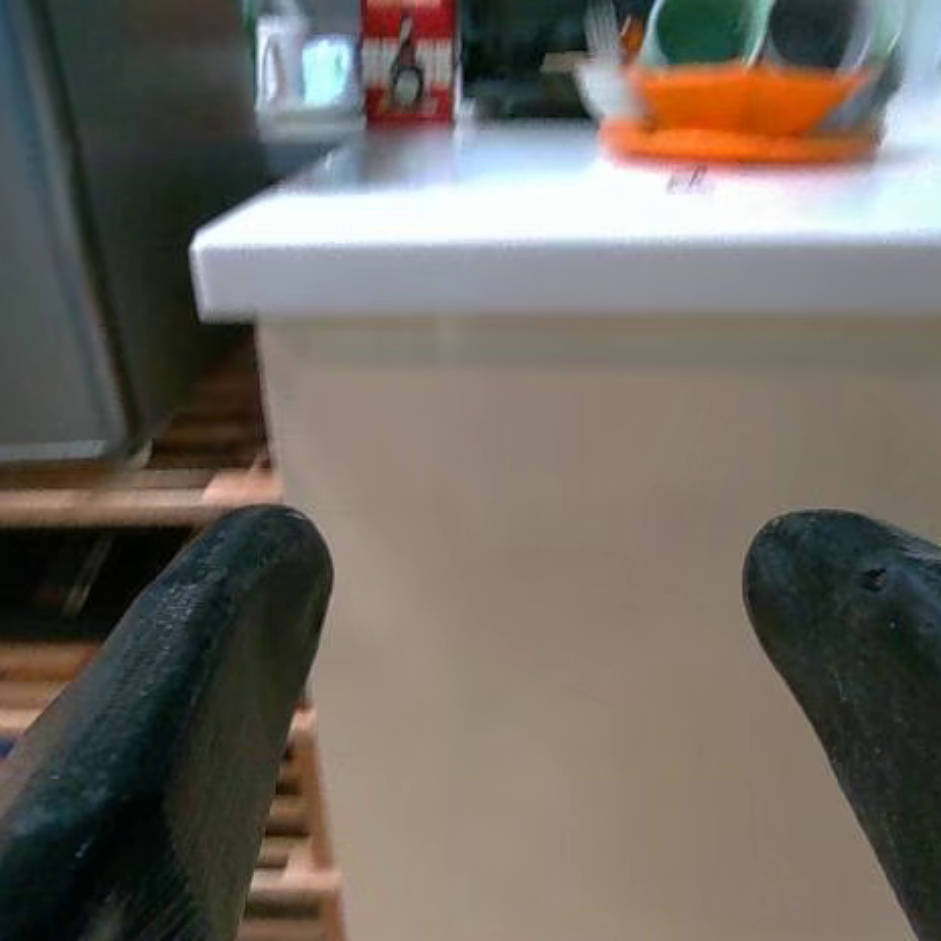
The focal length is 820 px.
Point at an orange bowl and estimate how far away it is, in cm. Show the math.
Location: (775, 100)
Edge pixels: (643, 100), (846, 100)
Apparent size = 846 - 643 = 203 px
True size: about 12.8 cm
Distance from the camera = focal length * true size / apparent size = 820 * 12.8 / 203 = 51.7 cm
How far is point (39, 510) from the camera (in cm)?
49.2
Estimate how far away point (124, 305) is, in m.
0.490
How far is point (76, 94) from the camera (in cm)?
43.8
